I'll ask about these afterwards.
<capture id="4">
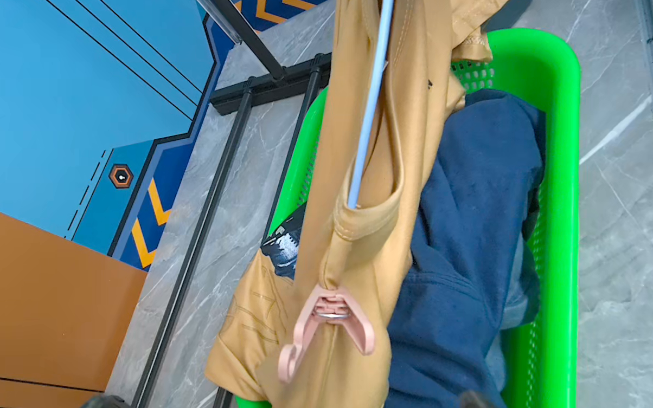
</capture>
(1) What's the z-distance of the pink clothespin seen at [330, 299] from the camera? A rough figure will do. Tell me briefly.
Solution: Roughly 7 inches from the viewpoint.
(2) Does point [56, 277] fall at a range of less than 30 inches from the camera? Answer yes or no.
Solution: yes
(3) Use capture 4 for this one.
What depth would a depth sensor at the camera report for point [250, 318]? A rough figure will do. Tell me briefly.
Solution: I'd say 13 inches.
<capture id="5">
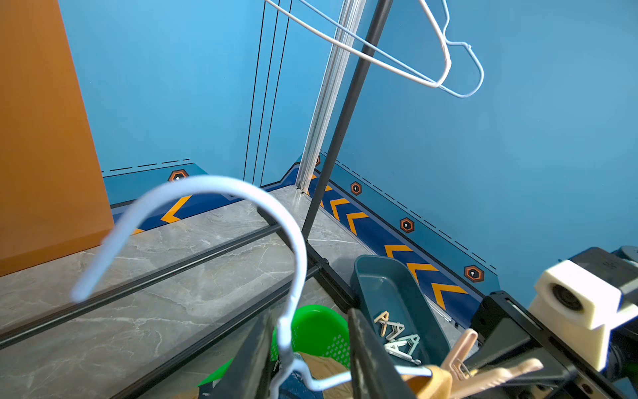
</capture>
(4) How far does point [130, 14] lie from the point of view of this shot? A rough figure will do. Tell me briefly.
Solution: About 14 inches from the camera.
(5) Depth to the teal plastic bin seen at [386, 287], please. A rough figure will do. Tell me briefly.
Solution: About 24 inches from the camera.
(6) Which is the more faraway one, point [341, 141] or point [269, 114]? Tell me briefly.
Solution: That's point [269, 114].
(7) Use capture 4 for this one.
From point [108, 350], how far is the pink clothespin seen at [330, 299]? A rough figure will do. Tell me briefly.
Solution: My estimate is 24 inches.
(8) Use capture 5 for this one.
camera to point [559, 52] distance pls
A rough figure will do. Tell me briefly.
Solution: Approximately 16 inches.
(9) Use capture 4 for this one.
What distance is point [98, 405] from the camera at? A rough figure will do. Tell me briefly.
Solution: 3 inches, roughly.
